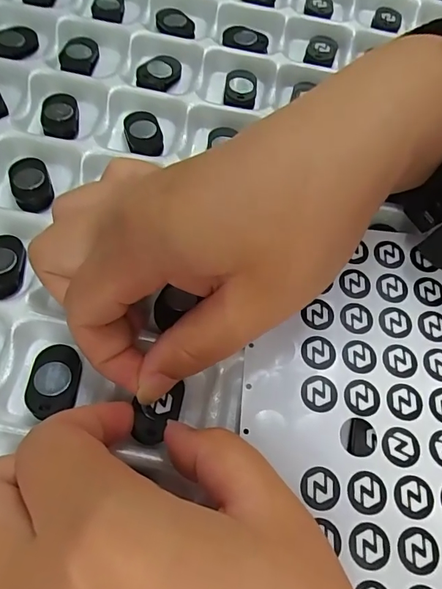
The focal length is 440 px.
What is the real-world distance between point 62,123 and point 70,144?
0.059 ft

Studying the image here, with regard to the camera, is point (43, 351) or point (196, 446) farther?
point (43, 351)

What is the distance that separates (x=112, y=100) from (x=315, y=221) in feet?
0.51

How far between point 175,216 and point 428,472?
0.420ft

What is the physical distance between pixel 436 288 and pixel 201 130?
0.14 meters

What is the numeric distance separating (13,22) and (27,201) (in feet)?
0.41

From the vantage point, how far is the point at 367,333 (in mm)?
184

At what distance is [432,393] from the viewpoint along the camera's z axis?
174 millimetres

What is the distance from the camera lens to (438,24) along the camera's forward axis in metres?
0.17

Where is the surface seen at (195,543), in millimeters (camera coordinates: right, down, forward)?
(-6, 54, 97)

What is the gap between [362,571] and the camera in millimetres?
147

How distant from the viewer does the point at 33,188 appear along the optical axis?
0.21 meters

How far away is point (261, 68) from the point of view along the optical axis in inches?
10.10

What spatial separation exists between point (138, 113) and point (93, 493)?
19.5cm

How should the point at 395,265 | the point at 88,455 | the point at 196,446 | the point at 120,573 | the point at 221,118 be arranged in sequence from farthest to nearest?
the point at 221,118 → the point at 395,265 → the point at 196,446 → the point at 88,455 → the point at 120,573

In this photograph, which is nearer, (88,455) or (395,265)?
(88,455)

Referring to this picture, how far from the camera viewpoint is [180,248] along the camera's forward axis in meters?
0.13

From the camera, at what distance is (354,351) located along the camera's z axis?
0.18 m

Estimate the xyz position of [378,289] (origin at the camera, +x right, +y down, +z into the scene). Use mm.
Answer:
(69, -2, 193)

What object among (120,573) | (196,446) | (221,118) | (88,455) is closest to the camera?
(120,573)

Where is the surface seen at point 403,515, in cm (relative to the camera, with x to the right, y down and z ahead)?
(6.3, 7.7, 15.4)

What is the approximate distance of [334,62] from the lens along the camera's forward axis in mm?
268

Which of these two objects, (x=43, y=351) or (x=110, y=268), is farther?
(x=43, y=351)
